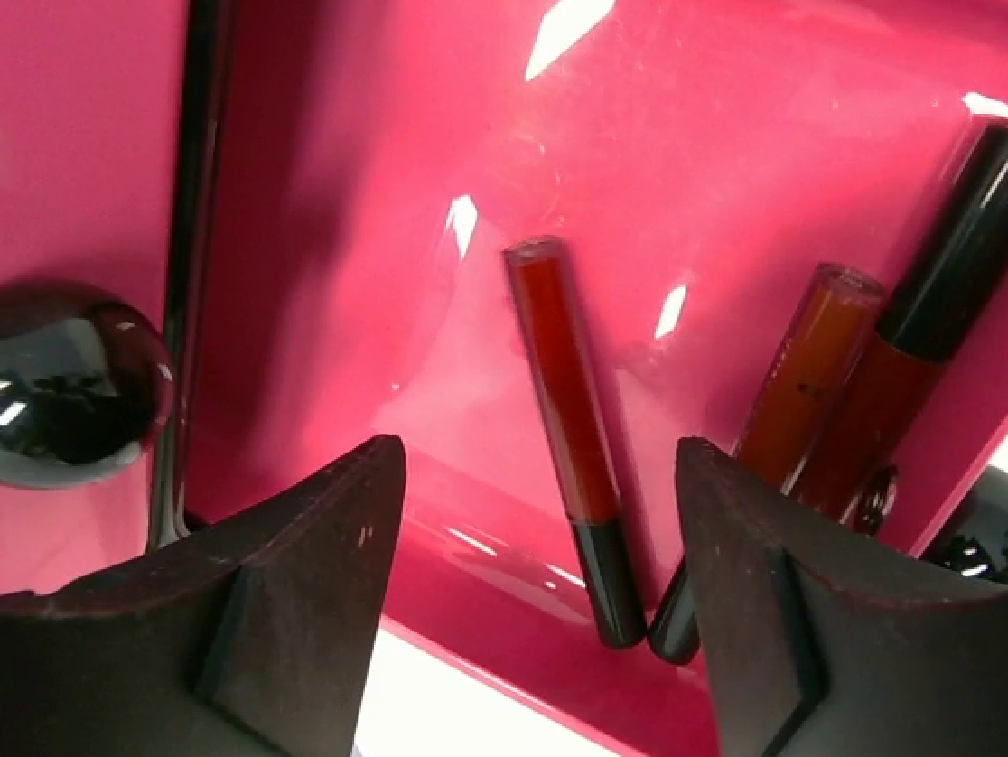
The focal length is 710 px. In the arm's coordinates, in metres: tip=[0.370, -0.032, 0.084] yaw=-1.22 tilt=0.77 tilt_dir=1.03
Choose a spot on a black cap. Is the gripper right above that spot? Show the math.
Black cap: at (942, 304)
Going straight down, the gripper lands at: (598, 416)
Offset right in the picture ~ 0.069 m
Offset up in the picture ~ 0.033 m
Picture right, in the arm's axes = (cos(yaw), sin(yaw)) = (cos(-1.22), sin(-1.22)) = (0.344, -0.939)
Picture up, in the arm's axes = (-sin(yaw), cos(yaw)) = (0.939, 0.344)
Move = offset right * picture right + offset up * picture up = 0.069 * (0.344, -0.939) + 0.033 * (0.939, 0.344) = (0.055, -0.053) m
Goal = tip + move = (0.370, -0.032) + (0.055, -0.053) = (0.425, -0.085) m
Length of the move = sqrt(0.055**2 + (-0.053)**2) = 0.076 m
Lined up (within 0.02 m)? 0.076 >= 0.02, so no
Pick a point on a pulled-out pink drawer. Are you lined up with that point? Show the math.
Pulled-out pink drawer: at (365, 170)
Going straight down, the gripper lands at: (598, 416)
Offset right in the picture ~ -0.060 m
Offset up in the picture ~ 0.056 m
Picture right, in the arm's axes = (cos(yaw), sin(yaw)) = (cos(-1.22), sin(-1.22)) = (0.344, -0.939)
Picture up, in the arm's axes = (-sin(yaw), cos(yaw)) = (0.939, 0.344)
Move = offset right * picture right + offset up * picture up = -0.060 * (0.344, -0.939) + 0.056 * (0.939, 0.344) = (0.032, 0.076) m
Goal = tip + move = (0.370, -0.032) + (0.032, 0.076) = (0.402, 0.044) m
Length of the move = sqrt(0.032**2 + 0.076**2) = 0.082 m
Lined up (within 0.02 m)? 0.082 >= 0.02, so no
